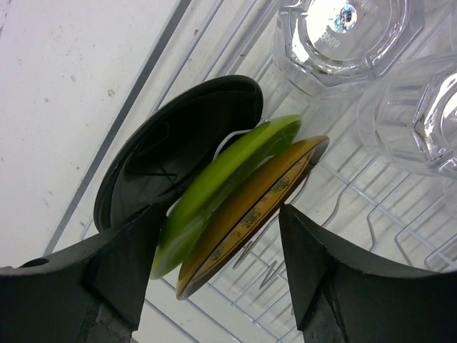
the green plate at (183, 228) fingertip range: 2 cm.
